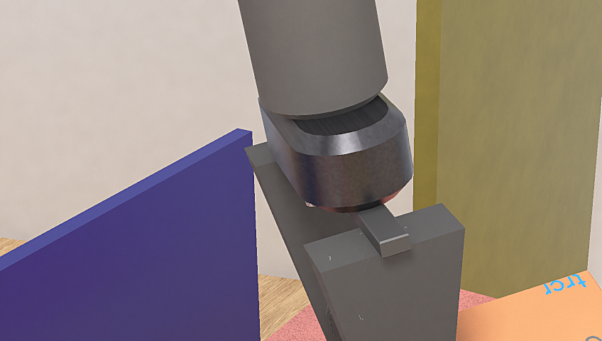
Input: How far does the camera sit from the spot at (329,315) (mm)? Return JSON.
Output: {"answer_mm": 463}
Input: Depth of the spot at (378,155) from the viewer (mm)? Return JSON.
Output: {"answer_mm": 362}
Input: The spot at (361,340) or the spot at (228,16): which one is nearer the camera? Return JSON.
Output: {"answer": "spot at (361,340)"}
